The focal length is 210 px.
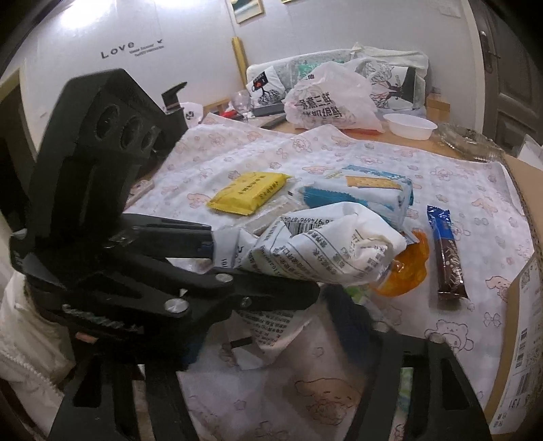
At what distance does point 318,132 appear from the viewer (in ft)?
1.21

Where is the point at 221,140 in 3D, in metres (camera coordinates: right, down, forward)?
(-0.122, -0.223, 0.471)

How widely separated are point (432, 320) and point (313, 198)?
0.421 ft

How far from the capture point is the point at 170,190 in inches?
13.75

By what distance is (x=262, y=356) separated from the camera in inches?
4.66

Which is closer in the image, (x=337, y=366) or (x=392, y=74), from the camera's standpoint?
(x=337, y=366)

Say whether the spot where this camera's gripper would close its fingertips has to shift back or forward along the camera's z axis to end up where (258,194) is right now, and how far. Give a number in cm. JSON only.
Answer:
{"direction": "forward", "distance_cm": 11.7}

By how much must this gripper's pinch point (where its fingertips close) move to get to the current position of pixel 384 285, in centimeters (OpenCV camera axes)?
(8.0, 0.3, 0.1)

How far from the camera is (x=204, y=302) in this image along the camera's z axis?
67 mm

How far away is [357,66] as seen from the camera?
0.32 metres

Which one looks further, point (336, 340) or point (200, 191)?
point (200, 191)

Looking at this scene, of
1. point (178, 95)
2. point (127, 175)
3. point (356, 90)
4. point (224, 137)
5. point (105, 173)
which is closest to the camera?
point (105, 173)

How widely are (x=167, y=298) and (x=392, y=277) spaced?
14.1 centimetres

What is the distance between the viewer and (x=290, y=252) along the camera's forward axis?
0.08 metres

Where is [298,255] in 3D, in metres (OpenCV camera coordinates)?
(0.011, 0.009, 0.078)

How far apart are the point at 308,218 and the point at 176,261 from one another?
0.17 meters

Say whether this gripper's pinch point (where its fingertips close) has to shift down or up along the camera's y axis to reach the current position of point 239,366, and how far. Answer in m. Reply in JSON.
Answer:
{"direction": "down", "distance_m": 0.056}

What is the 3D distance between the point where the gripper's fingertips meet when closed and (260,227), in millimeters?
98

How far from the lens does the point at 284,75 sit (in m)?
1.51

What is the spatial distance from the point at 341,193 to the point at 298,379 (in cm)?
12.1

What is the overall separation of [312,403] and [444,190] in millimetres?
292

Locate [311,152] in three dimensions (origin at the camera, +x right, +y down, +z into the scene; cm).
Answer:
(7.5, -14.4, 35.9)

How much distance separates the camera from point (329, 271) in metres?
0.08

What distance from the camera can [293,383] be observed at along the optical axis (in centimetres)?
10.5

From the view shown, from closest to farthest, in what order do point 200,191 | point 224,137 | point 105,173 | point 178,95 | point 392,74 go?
point 105,173 → point 200,191 → point 224,137 → point 392,74 → point 178,95

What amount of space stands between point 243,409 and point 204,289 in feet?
0.31
